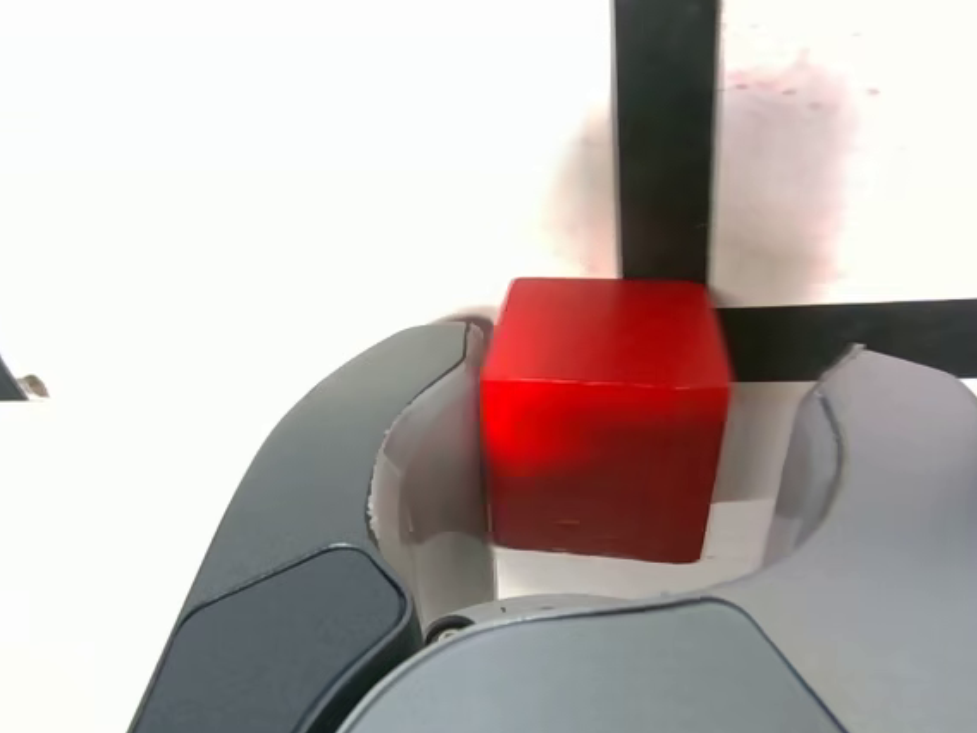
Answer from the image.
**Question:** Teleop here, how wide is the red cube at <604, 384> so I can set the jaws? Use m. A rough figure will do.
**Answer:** 0.04

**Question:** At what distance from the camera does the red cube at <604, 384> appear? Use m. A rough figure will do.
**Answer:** 0.10

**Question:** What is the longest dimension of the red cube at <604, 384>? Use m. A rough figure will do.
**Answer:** 0.05

